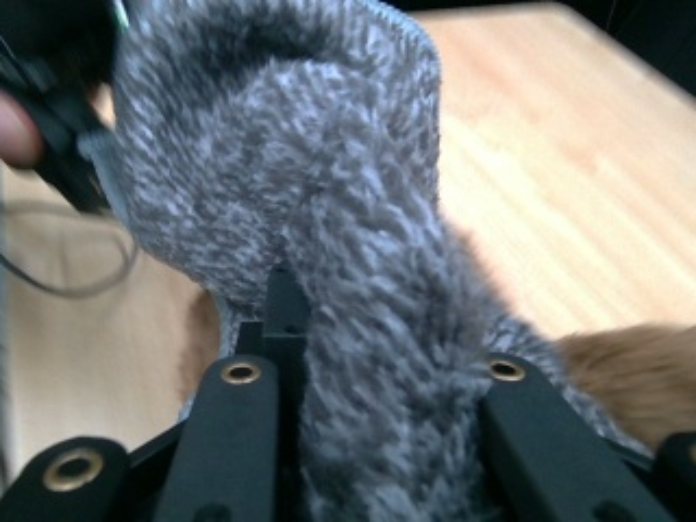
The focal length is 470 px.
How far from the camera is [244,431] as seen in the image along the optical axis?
6.0 cm

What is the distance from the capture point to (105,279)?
0.806 feet

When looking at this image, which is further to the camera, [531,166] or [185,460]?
[531,166]

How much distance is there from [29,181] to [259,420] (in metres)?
0.290

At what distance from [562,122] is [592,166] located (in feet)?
0.176

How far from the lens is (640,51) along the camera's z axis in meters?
1.421

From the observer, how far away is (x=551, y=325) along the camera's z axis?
0.290 metres

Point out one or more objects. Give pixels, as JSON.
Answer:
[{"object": "grey knitted garment", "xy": [309, 164]}]

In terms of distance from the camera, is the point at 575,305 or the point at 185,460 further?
the point at 575,305

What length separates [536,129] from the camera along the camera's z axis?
1.353 feet

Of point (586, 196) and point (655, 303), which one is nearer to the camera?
point (655, 303)

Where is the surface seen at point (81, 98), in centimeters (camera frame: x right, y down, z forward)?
(-10.0, -6.1, 16.7)

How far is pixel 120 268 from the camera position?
0.826 ft

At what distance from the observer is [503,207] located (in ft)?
1.134

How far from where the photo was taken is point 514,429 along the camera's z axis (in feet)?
0.208

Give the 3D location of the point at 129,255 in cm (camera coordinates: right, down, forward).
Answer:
(-12.4, -0.3, 25.8)

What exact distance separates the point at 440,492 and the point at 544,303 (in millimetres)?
258

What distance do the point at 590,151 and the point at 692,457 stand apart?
0.396 m
